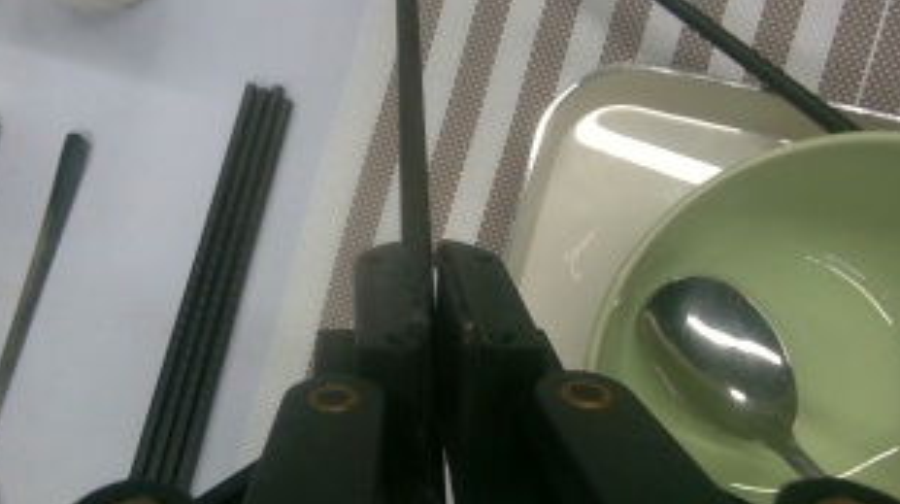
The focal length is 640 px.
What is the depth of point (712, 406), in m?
0.17
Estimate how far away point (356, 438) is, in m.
0.06
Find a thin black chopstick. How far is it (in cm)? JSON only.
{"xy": [825, 115], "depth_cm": 17.8}
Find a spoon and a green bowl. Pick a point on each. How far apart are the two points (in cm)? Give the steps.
Spoon: pixel (717, 356), depth ≈ 17.8 cm
Green bowl: pixel (834, 228), depth ≈ 17.6 cm
Difference across the image ≈ 4.8 cm
Depth difference = 17.8 - 17.6 = 0.2 cm
Straight-line distance = √(difference across the image² + depth difference²) = √(4.8² + 0.2²) = 4.8 cm
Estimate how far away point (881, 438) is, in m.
0.18
